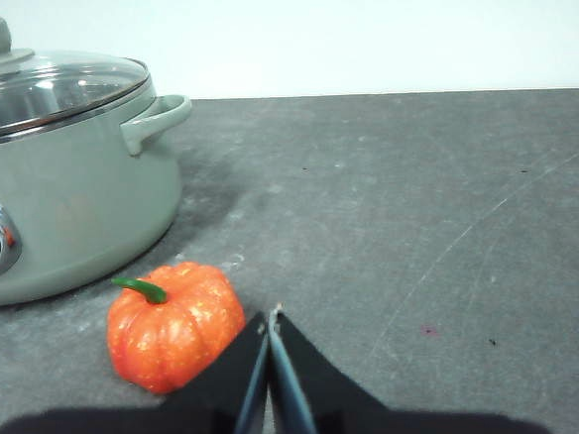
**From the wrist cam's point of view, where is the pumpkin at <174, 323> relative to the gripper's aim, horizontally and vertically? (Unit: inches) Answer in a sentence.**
You point straight at the pumpkin at <174, 323> after moving 2.0in left and 2.4in down.

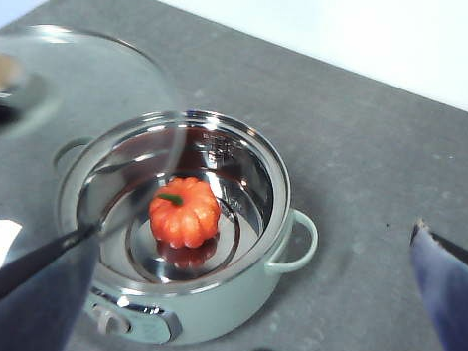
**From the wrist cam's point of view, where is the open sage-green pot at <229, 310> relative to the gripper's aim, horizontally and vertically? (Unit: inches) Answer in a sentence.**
You point straight at the open sage-green pot at <229, 310> after moving 1.0in left and 9.2in down.

